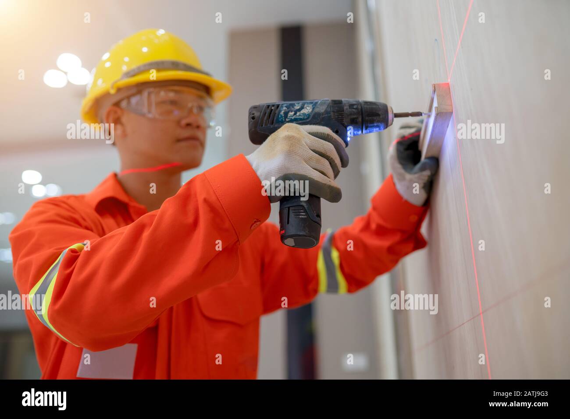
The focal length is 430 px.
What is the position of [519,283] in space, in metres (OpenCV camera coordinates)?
(0.30, 0.09, 0.55)

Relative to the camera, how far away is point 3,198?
2.28 metres

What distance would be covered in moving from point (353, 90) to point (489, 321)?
8.26 ft

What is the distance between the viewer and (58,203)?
1.12 meters

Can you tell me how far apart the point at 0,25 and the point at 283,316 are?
2.10 m

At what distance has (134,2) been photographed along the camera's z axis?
202cm

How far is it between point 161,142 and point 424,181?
0.77 metres

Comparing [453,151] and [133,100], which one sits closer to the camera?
[453,151]

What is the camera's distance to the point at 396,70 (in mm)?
1516

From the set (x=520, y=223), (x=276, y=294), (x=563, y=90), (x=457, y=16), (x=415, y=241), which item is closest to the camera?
(x=563, y=90)

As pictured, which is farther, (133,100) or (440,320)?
(133,100)

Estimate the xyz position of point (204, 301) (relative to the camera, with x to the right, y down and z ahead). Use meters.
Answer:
(-0.22, 0.25, 1.17)

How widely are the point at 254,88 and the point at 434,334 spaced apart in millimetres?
2263

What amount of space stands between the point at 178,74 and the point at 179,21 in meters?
1.24

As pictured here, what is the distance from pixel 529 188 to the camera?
0.51 meters

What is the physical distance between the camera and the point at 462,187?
793 mm

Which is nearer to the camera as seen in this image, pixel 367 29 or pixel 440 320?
pixel 440 320

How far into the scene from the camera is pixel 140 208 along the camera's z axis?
1.23 metres

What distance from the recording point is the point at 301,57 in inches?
121

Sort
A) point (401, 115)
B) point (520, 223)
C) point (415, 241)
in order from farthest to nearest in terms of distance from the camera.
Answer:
1. point (415, 241)
2. point (401, 115)
3. point (520, 223)

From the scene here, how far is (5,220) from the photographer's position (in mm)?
2381

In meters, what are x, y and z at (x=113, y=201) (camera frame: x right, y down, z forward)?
(-0.50, -0.02, 1.25)
